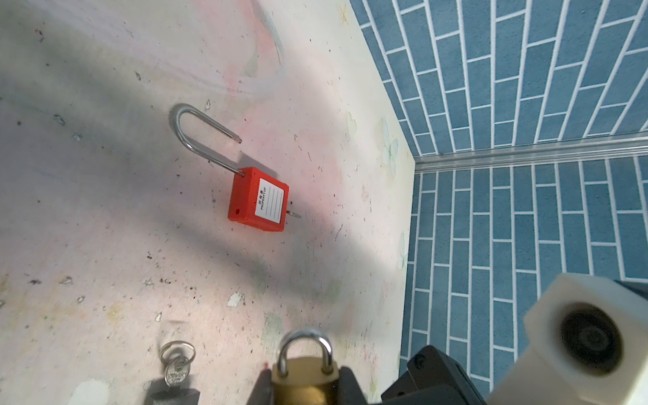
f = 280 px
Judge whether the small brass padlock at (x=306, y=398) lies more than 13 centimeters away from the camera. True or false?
False
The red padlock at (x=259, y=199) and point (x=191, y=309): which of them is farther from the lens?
The red padlock at (x=259, y=199), I'd say.
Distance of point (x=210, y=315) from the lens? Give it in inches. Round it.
8 inches, roughly.
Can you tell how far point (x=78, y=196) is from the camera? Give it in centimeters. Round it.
It's roughly 13 centimeters from the lens.
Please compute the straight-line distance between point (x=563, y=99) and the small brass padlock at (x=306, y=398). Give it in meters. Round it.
Best guess: 0.71 meters.
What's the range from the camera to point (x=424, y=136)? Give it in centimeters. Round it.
That's 74 centimeters.
